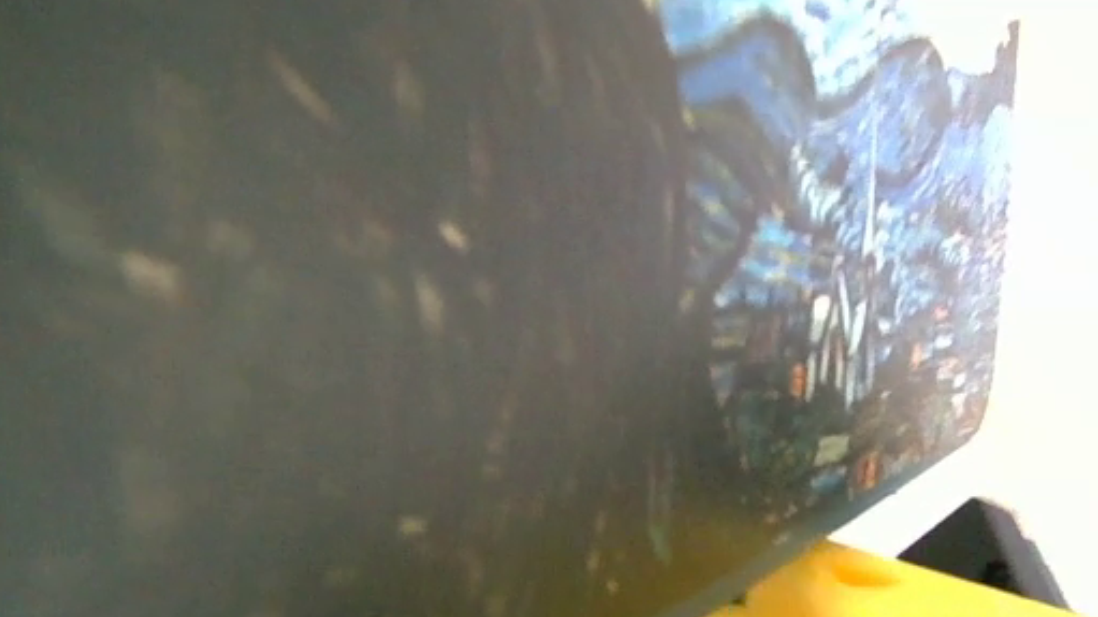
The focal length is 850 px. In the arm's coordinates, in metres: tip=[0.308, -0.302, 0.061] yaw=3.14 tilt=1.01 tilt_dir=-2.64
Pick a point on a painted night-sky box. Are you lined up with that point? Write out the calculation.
Painted night-sky box: pixel (432, 170)
Spot straight below the gripper: (534, 578)
Gap right in the picture: about -0.036 m
Gap up in the picture: about 0.042 m
Picture right, in the arm's axes = (cos(yaw), sin(yaw)) = (cos(3.14), sin(3.14)) = (-1.000, 0.002)
Picture up, in the arm's axes = (-sin(yaw), cos(yaw)) = (-0.002, -1.000)
Move = gap right * picture right + gap up * picture up = -0.036 * (-1.000, 0.002) + 0.042 * (-0.002, -1.000) = (0.036, -0.042) m
Goal = tip + move = (0.308, -0.302) + (0.036, -0.042) = (0.344, -0.344) m
Distance to move = sqrt(0.036^2 + (-0.042)^2) = 0.055 m
Lined up (within 0.02 m)? 0.055 >= 0.02, so no
